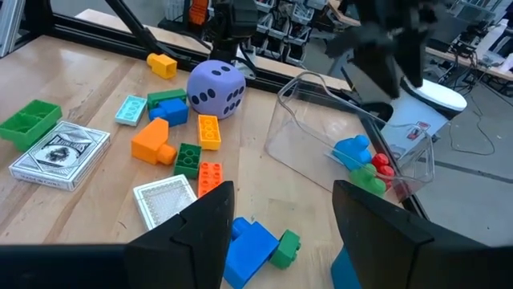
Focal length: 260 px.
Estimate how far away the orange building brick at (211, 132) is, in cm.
41.4
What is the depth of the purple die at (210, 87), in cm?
46.4
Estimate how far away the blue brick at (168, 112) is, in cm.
40.0
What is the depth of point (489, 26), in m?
2.302
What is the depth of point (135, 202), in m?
0.308
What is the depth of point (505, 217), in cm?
203.8
